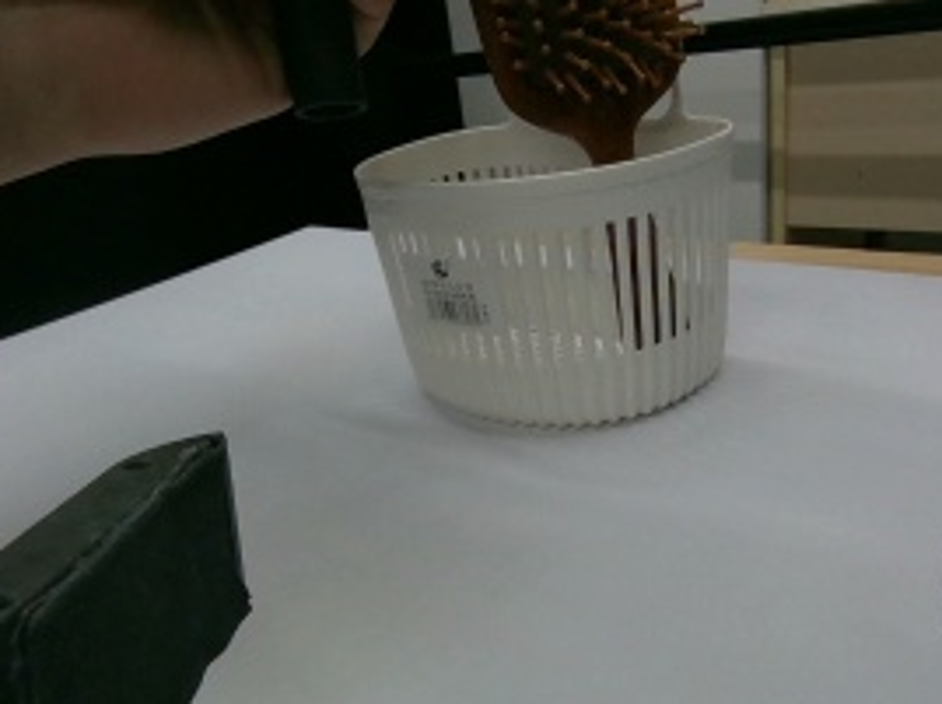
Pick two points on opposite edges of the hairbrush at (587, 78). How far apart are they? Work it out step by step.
True size ≈ 6.8 cm
Opposite edges: (495, 78), (674, 78)
Size in pixels = 674 - 495 = 179 px
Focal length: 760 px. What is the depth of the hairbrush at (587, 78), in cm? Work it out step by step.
Depth = focal length × true size / size in pixels = 760 × 6.8 / 179 = 28.9 cm
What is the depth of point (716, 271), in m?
0.303
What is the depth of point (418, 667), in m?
0.205
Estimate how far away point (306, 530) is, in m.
0.270
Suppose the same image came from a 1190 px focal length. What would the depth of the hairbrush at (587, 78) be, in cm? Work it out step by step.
Depth = focal length × true size / size in pixels = 1190 × 6.8 / 179 = 45.2 cm
